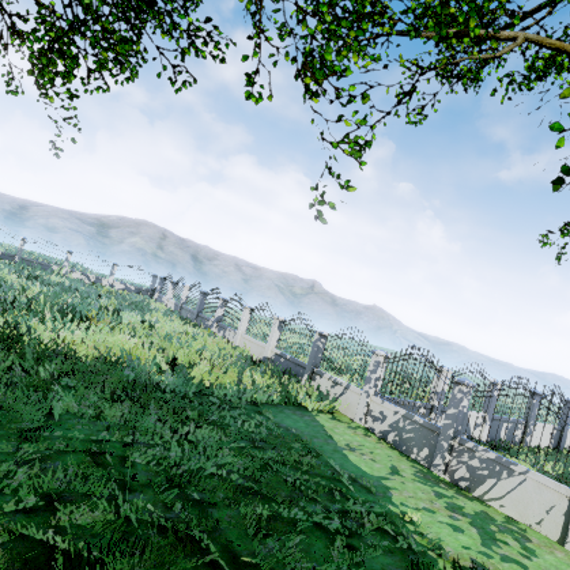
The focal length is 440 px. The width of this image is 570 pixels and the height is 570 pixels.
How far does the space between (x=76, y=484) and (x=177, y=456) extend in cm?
193

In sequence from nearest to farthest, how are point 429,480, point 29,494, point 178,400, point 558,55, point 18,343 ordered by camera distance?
point 29,494 < point 429,480 < point 178,400 < point 18,343 < point 558,55

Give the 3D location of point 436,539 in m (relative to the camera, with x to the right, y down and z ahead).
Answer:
(2.28, 3.81, 6.22)

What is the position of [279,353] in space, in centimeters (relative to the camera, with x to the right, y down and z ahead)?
(-13, 285, 1800)

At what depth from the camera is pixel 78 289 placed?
27.4 m

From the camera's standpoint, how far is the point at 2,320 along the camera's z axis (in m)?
12.3

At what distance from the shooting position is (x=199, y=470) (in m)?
6.84

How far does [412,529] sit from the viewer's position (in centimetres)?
658

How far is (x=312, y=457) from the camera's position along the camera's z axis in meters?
8.74

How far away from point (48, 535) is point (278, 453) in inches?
183

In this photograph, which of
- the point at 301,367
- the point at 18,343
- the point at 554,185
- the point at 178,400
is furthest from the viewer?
the point at 301,367

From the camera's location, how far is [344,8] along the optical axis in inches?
769

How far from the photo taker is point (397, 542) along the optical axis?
6.06 meters

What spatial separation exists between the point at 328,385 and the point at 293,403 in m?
1.94

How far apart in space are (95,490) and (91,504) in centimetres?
26

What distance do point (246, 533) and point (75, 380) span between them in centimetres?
594

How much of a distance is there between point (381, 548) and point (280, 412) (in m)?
6.17

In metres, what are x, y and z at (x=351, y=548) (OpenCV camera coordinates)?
(0.90, 3.48, 5.57)

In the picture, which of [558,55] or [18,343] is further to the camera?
[558,55]

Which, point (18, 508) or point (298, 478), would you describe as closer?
point (18, 508)

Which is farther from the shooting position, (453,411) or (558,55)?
(558,55)

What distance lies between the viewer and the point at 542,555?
22.3 ft

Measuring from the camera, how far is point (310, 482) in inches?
283
